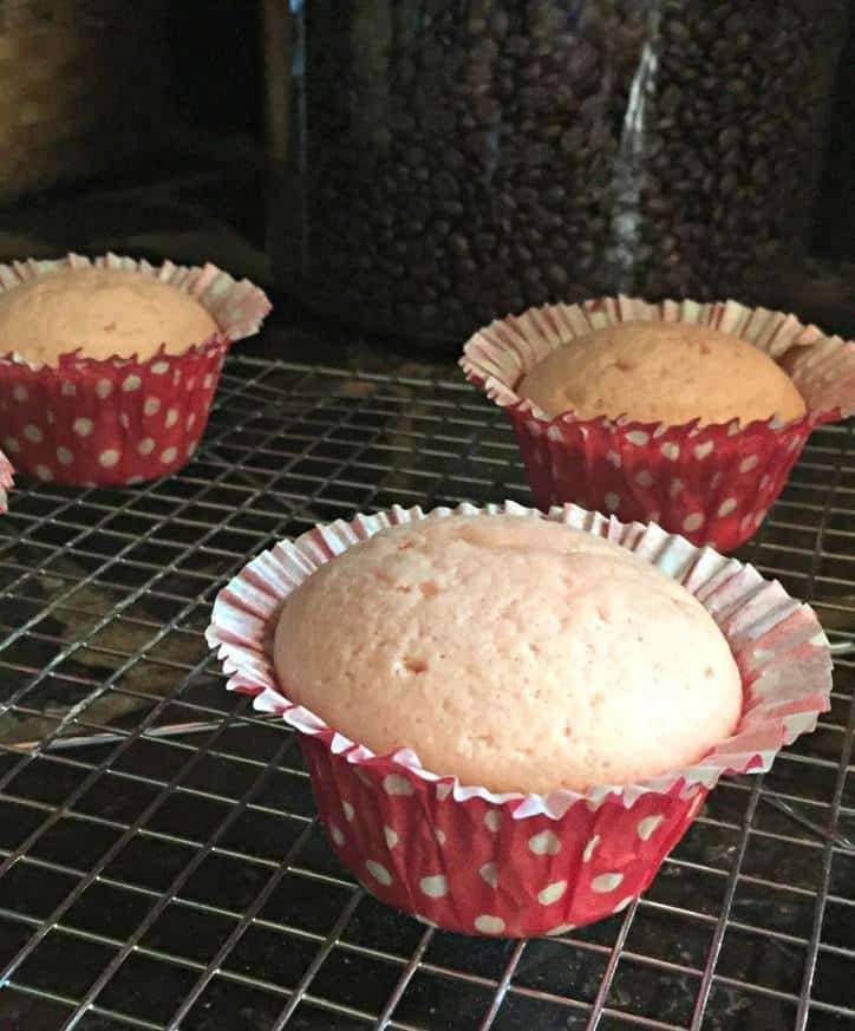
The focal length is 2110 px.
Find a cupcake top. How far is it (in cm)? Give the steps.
Pixel: (508, 657)
Edge pixels: (281, 621), (738, 689)
Size in pixels = sqrt((738 - 281)**2 + (689 - 621)**2) = 462 px
Actual size ~ 6.3 cm
Distance = focal length * actual size / size in pixels = 2110 * 6.3 / 462 = 28.8 cm
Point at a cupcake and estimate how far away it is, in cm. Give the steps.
Pixel: (515, 698)
Edge pixels: (232, 684), (817, 712)
Size in pixels = sqrt((817 - 232)**2 + (712 - 684)**2) = 586 px
Actual size ~ 7.9 cm
Distance = focal length * actual size / size in pixels = 2110 * 7.9 / 586 = 28.4 cm
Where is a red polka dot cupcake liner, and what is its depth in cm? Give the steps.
Pixel: (523, 833)
Edge pixels: (311, 767), (826, 710)
Size in pixels = sqrt((826 - 311)**2 + (767 - 710)**2) = 518 px
Actual size ~ 7.0 cm
Distance = focal length * actual size / size in pixels = 2110 * 7.0 / 518 = 28.5 cm
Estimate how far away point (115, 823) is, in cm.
30.9
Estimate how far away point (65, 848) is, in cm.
30.8
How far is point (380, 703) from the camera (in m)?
0.28
